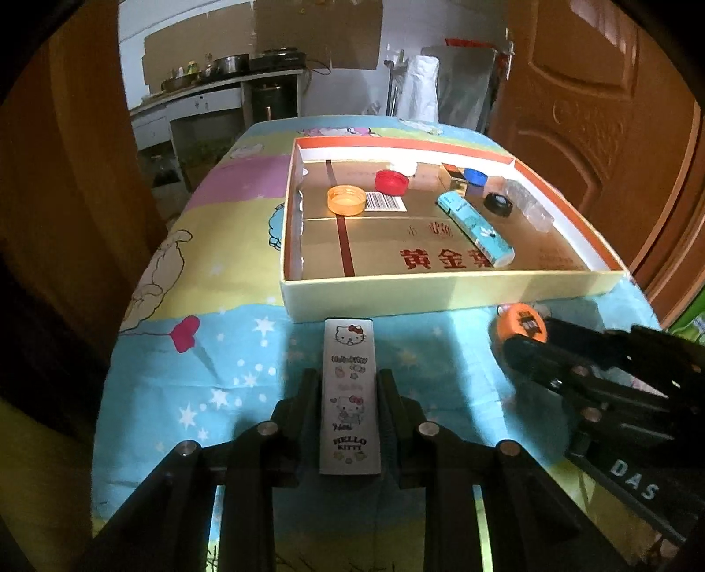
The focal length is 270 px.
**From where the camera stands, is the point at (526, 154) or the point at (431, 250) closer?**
The point at (431, 250)

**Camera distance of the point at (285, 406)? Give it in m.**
0.095 m

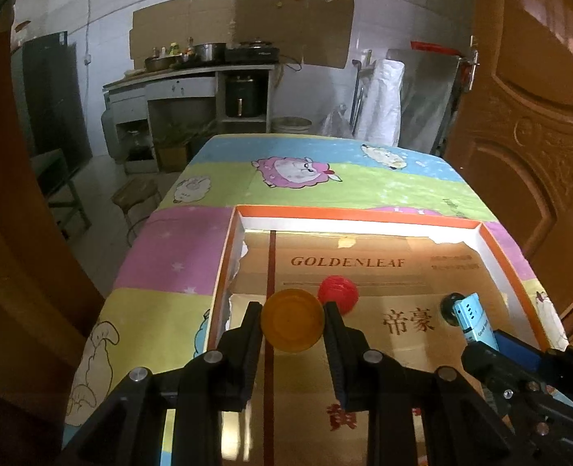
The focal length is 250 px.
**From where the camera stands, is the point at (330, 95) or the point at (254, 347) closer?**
The point at (254, 347)

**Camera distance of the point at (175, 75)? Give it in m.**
1.189 m

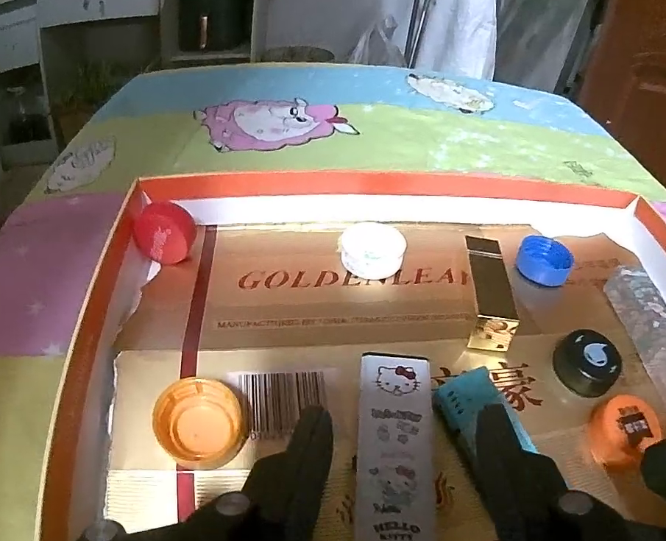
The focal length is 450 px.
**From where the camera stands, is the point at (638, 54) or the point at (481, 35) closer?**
The point at (638, 54)

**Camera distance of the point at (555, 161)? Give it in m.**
0.339 m

